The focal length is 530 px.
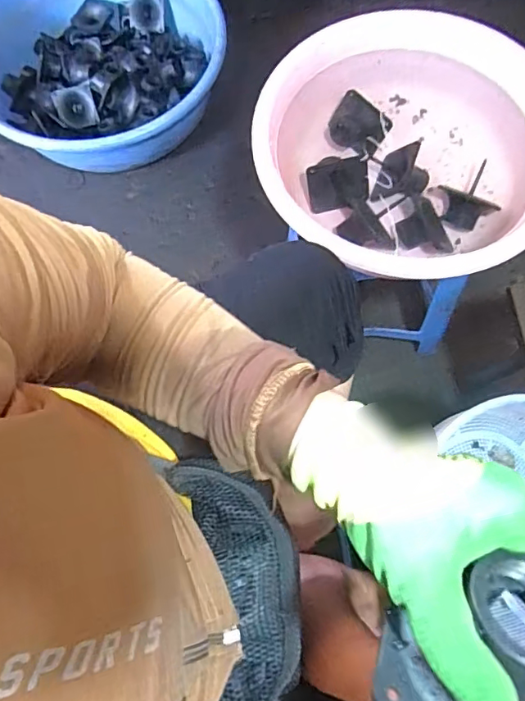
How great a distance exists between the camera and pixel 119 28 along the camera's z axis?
1.50 metres

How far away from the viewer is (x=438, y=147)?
0.84 meters

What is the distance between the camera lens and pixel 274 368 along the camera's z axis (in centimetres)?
29.3

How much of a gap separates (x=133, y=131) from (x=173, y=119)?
0.11 metres

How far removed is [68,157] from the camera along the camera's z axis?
3.942 ft

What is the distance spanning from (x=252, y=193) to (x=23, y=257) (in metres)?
1.20

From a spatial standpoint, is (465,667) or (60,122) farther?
(60,122)

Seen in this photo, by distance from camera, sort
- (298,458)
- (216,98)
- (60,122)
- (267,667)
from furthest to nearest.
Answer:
(216,98) > (60,122) > (267,667) > (298,458)

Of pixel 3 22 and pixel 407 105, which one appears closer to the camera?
pixel 407 105

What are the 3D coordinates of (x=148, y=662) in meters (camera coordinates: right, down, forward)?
(-0.045, 0.122, 0.219)

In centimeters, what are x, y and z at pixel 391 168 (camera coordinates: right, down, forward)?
(19.6, -27.8, 79.2)

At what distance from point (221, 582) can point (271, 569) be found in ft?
0.12

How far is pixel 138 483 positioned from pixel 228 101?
149.3cm

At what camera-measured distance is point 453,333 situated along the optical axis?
1157mm

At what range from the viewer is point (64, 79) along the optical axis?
1375 mm

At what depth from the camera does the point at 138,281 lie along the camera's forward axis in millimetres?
332

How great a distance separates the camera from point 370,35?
797 mm

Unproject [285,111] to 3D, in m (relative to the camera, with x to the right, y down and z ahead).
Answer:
(0.034, -0.359, 0.778)

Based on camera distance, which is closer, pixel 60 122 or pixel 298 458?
pixel 298 458

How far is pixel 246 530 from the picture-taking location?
397mm

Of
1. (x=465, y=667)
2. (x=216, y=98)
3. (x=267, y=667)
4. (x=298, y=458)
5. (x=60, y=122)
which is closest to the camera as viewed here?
(x=465, y=667)

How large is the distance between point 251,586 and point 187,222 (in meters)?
1.16

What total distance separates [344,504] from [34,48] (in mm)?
1637
